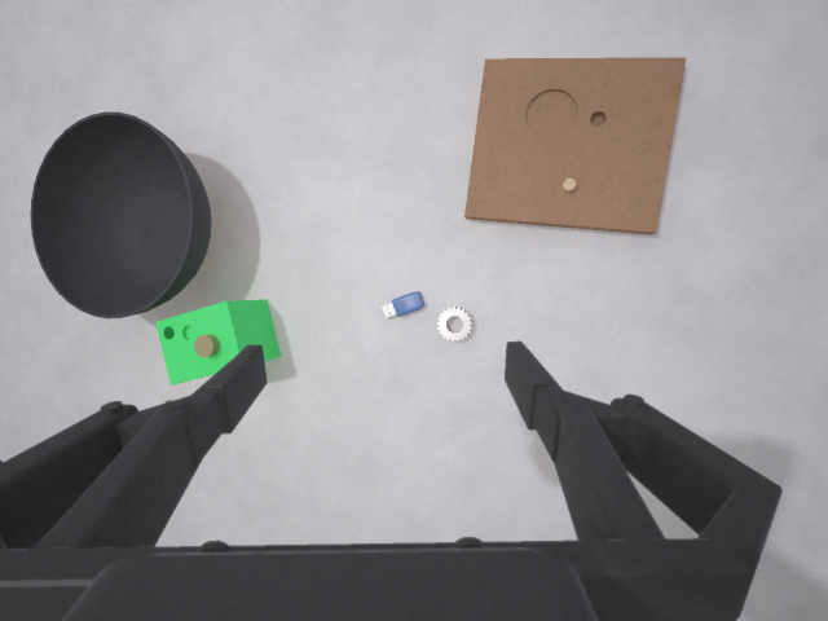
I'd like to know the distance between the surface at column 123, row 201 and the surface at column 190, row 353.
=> 21.7 centimeters.
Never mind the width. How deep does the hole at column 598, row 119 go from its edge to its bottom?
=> 0.7 centimeters.
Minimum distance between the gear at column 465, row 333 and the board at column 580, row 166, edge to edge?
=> 8.2 centimeters.
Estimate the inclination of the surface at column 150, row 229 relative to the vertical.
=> 90 degrees.
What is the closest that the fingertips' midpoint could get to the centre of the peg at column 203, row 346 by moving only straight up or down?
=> 23.0 centimeters.
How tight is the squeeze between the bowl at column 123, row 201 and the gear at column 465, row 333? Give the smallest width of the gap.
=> 23.7 centimeters.
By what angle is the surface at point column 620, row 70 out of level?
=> 0 degrees.
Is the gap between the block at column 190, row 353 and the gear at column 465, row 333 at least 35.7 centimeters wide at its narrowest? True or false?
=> False.
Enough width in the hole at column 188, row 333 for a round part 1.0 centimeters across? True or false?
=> True.
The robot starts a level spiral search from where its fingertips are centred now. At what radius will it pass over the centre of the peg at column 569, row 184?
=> 14.6 centimeters.
